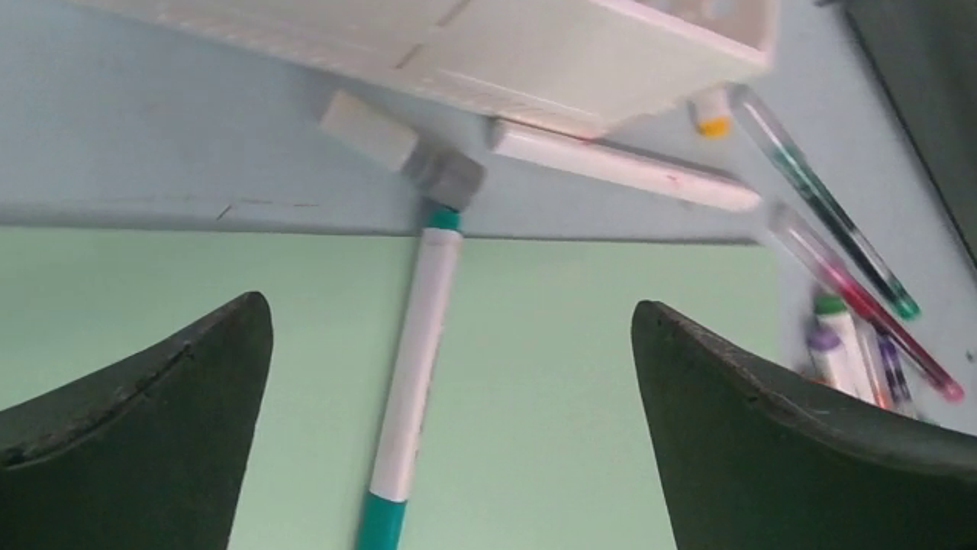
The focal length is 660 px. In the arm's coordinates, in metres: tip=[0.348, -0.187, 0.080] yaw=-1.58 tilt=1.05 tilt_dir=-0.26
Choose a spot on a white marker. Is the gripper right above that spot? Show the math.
White marker: at (440, 237)
Where the gripper would land: (365, 317)
Offset right in the image ~ 0.022 m
Offset up in the image ~ 0.025 m
Image right, in the arm's axes = (cos(yaw), sin(yaw)) = (cos(-1.58), sin(-1.58)) = (-0.009, -1.000)
Image up, in the arm's axes = (-sin(yaw), cos(yaw)) = (1.000, -0.009)
Move = offset right * image right + offset up * image up = 0.022 * (-0.009, -1.000) + 0.025 * (1.000, -0.009) = (0.025, -0.022) m
New position = tip + move = (0.348, -0.187) + (0.025, -0.022) = (0.373, -0.209) m
Length of the move = sqrt(0.025**2 + (-0.022)**2) = 0.033 m
Lined up (within 0.02 m)? 0.033 >= 0.02, so no
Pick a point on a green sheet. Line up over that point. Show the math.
Green sheet: at (5, 309)
Where the gripper would land: (365, 317)
Offset right in the image ~ -0.098 m
Offset up in the image ~ 0.002 m
Image right, in the arm's axes = (cos(yaw), sin(yaw)) = (cos(-1.58), sin(-1.58)) = (-0.009, -1.000)
Image up, in the arm's axes = (-sin(yaw), cos(yaw)) = (1.000, -0.009)
Move = offset right * image right + offset up * image up = -0.098 * (-0.009, -1.000) + 0.002 * (1.000, -0.009) = (0.003, 0.098) m
New position = tip + move = (0.348, -0.187) + (0.003, 0.098) = (0.351, -0.089) m
Length of the move = sqrt(0.003**2 + 0.098**2) = 0.098 m
Lined up already (within 0.02 m)? 0.098 >= 0.02, so no
